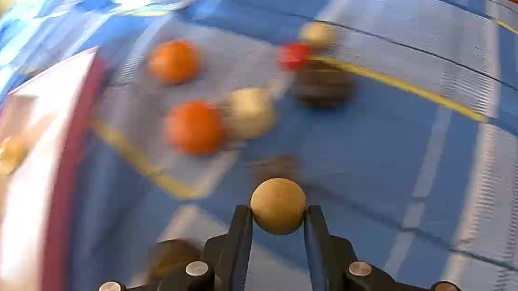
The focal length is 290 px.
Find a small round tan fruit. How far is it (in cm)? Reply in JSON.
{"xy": [318, 36], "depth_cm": 23.2}
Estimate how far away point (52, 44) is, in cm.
34.5
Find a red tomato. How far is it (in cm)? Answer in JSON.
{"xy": [292, 55], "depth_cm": 22.2}
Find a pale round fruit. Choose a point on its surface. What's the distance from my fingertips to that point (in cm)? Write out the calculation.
Where the fingertips would meet: pixel (279, 216), depth ≈ 12.9 cm
Pale round fruit: pixel (279, 201), depth ≈ 10.9 cm
Forward = object depth - fingertip depth = 10.9 - 12.9 = -2.0 cm
Right of the fingertips ≈ 0.0 cm
Down from the fingertips ≈ -1.1 cm
Total distance = sqrt(forward^2 + right^2 + down^2) = sqrt((-2.0)^2 + 0.0^2 + (-1.1)^2) = 2.3 cm
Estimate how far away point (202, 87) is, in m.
0.239
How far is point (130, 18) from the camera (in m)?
0.335
